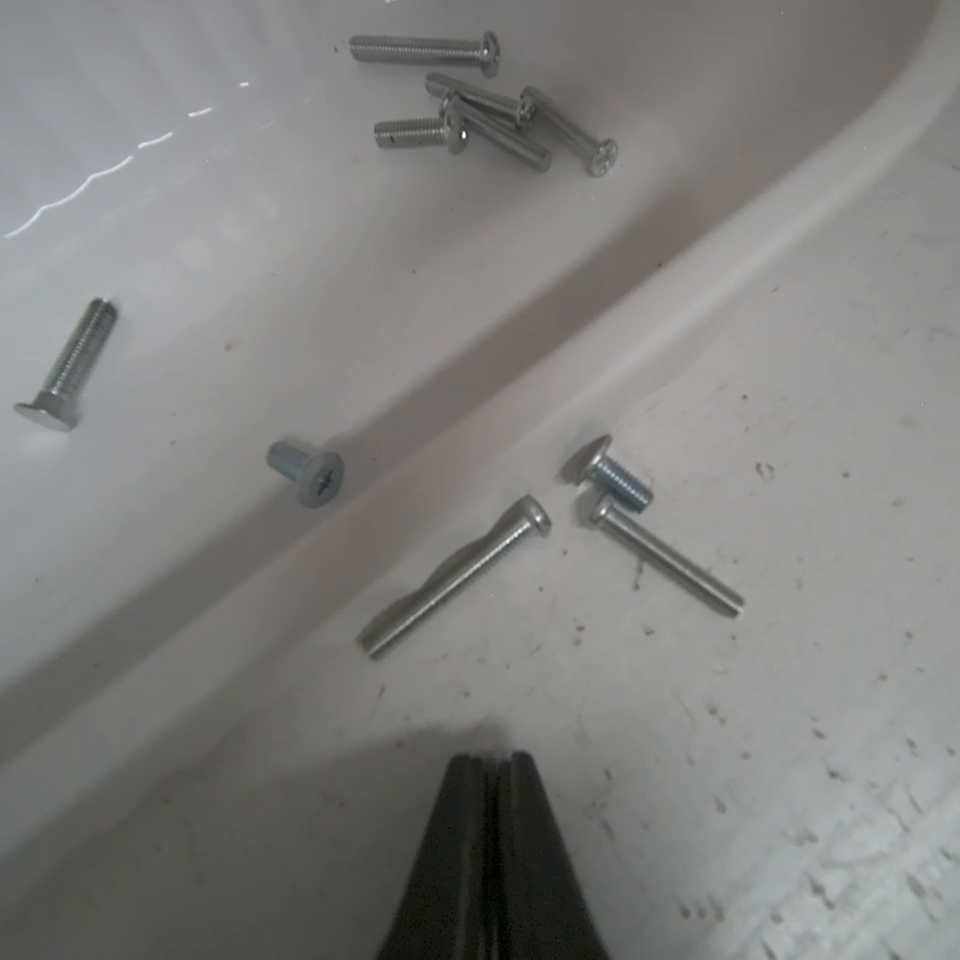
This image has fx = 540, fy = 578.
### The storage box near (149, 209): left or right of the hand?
Left for the storage box near (149, 209).

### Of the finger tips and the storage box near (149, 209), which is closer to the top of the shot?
The storage box near (149, 209) is nearer the top of the shot than the finger tips.

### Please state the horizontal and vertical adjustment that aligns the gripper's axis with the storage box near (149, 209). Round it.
Move the gripper 9 cm left and 8 cm up.

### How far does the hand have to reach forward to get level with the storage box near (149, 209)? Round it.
10 cm forward.

